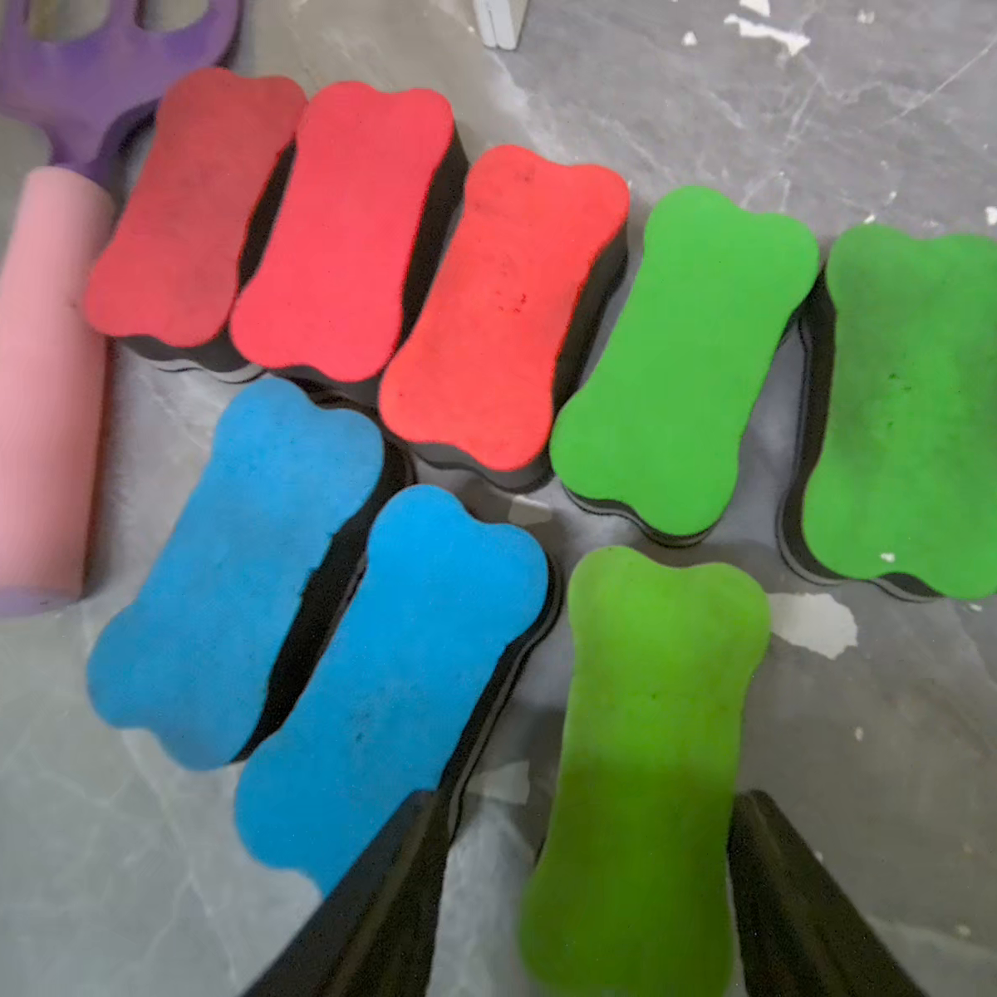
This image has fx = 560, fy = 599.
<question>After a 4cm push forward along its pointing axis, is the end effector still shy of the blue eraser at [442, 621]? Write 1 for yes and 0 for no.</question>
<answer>0</answer>
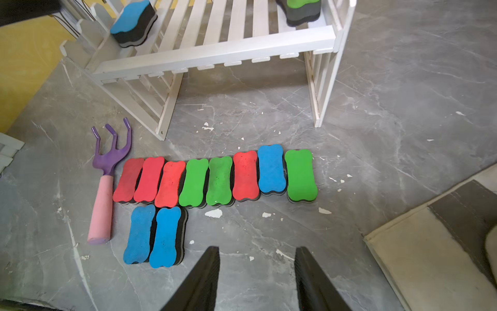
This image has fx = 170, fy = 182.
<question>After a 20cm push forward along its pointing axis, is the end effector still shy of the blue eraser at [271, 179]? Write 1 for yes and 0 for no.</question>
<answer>0</answer>
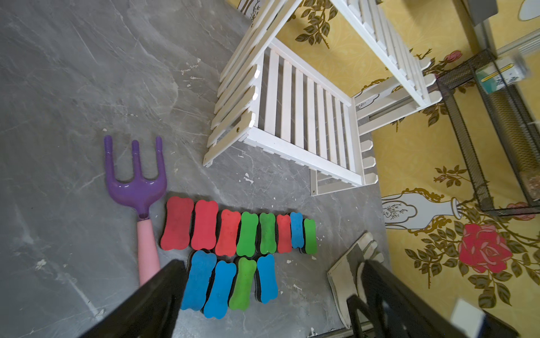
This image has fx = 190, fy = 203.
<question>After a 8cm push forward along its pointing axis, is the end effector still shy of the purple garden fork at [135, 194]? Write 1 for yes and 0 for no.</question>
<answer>1</answer>
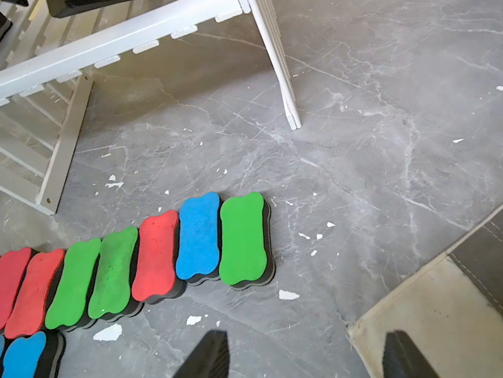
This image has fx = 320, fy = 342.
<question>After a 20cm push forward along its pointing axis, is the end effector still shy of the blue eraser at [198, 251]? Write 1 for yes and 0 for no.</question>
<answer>0</answer>
